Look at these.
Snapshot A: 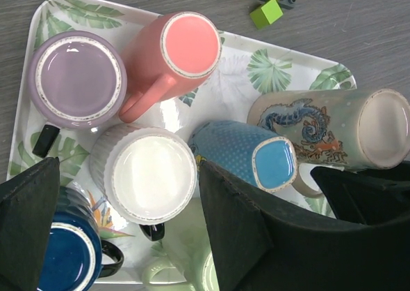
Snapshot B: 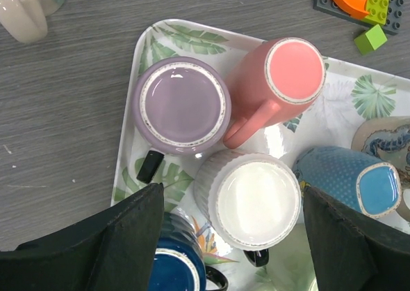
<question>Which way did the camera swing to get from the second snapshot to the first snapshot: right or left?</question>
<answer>right</answer>
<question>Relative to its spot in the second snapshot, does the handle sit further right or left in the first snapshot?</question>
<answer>left</answer>
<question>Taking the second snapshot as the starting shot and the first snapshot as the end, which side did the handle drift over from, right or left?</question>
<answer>right</answer>
